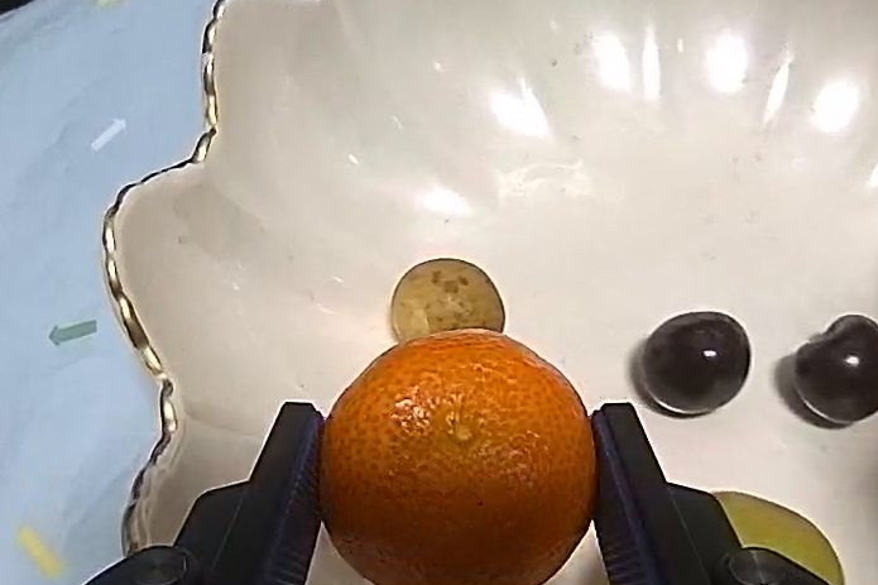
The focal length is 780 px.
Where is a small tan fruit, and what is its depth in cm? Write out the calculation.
Location: (447, 298)
Endpoints: (389, 304), (497, 291)
Span in pixels = √((497 − 389)² + (304 − 291)²) = 109 px
Actual span ≈ 2.6 cm
Depth = focal length × actual span ÷ span in pixels = 780 × 2.6 ÷ 109 = 18.6 cm
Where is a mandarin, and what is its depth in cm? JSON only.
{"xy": [460, 466], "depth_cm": 9.7}
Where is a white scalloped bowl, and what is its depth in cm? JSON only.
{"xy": [593, 75], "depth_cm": 23.7}
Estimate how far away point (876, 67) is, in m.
0.232
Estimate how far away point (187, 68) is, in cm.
25.5
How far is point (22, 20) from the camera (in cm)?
26.7
